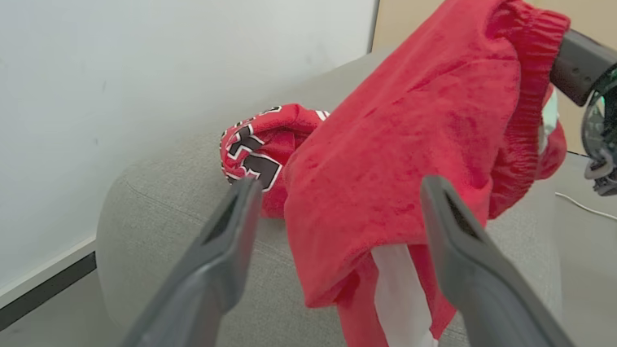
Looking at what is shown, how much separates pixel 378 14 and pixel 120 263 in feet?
4.271

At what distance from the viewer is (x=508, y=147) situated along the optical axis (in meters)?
0.185

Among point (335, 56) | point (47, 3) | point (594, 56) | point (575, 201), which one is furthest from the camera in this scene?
point (335, 56)

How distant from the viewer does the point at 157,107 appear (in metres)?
0.803

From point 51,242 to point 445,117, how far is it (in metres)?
0.738

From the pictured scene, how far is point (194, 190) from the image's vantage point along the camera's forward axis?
0.475 metres

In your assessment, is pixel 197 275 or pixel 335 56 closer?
pixel 197 275

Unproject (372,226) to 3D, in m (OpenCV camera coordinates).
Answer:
(0.027, 0.023, 0.168)

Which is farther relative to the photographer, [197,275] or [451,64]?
[451,64]

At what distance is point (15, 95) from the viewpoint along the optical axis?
1.865ft

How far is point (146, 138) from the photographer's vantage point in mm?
805

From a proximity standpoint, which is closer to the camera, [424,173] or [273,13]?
[424,173]

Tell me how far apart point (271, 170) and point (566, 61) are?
0.857ft

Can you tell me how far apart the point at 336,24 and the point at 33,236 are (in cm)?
108.5

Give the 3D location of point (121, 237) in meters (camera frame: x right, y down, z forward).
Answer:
(-0.223, 0.077, 0.488)

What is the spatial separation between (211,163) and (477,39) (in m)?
0.393

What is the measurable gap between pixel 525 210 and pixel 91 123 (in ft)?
2.250

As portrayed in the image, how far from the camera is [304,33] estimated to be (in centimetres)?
119.3

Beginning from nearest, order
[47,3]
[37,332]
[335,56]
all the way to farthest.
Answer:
[47,3] → [37,332] → [335,56]

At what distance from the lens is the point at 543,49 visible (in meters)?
0.172

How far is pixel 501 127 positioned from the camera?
0.168 m

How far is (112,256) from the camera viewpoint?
0.506 m

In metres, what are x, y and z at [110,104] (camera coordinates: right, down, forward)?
(-0.348, -0.121, 0.708)
